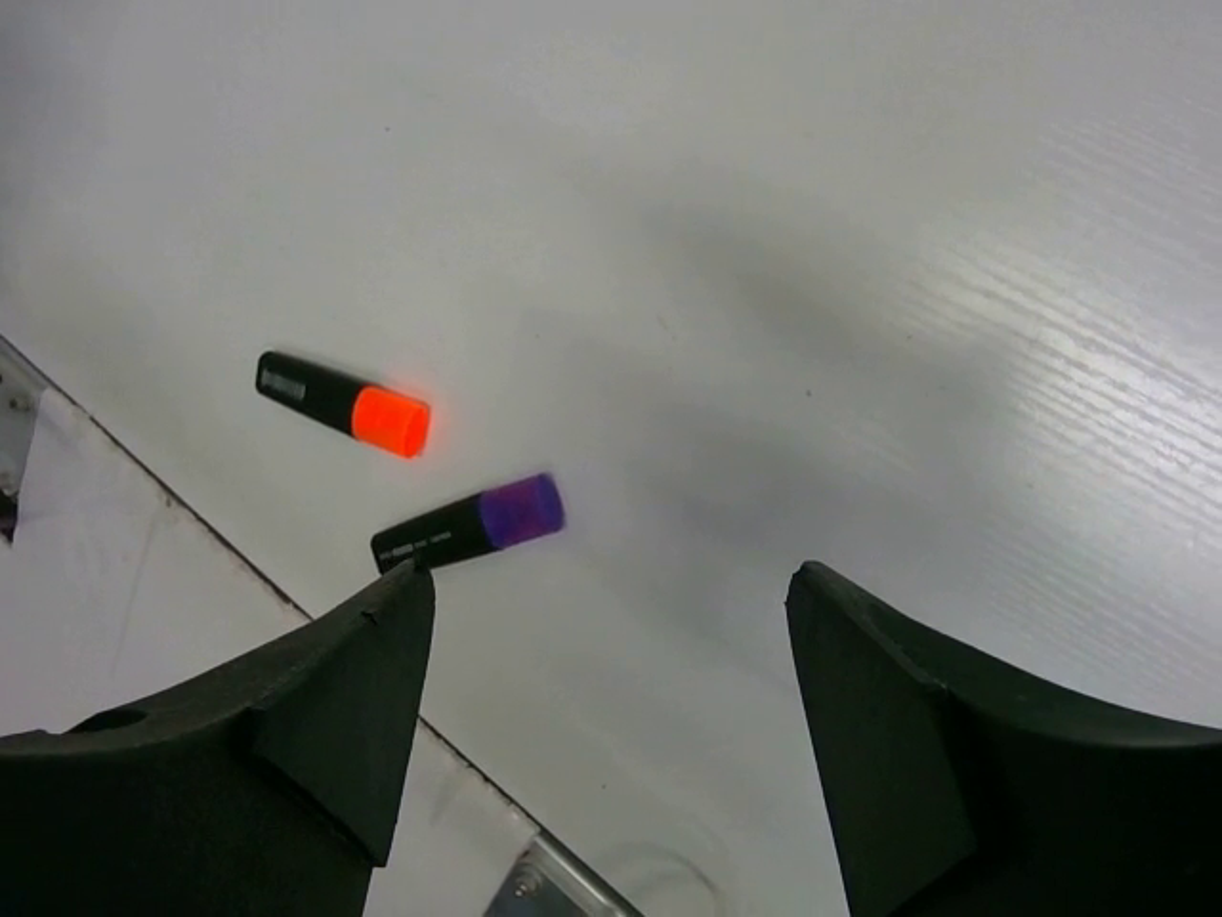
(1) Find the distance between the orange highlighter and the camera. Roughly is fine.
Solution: 14 inches
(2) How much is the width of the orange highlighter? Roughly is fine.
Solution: 1 inch
